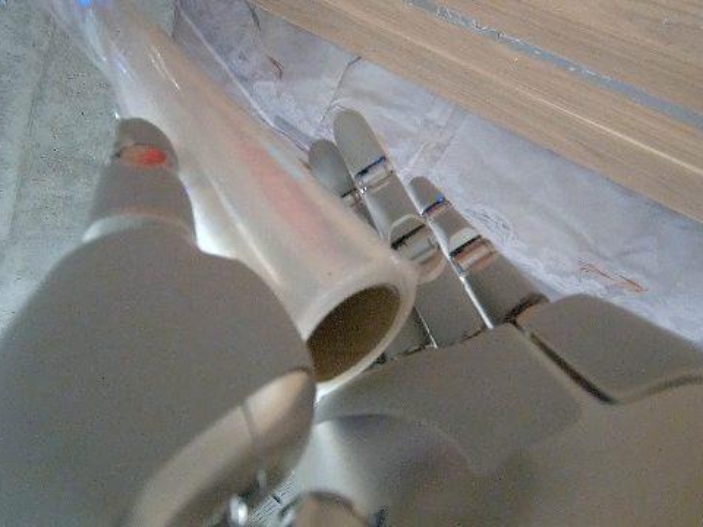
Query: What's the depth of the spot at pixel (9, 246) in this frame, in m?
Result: 0.880 meters
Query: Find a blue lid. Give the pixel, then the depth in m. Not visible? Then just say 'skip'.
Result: skip
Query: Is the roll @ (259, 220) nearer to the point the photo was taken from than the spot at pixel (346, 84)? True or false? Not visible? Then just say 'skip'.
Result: true
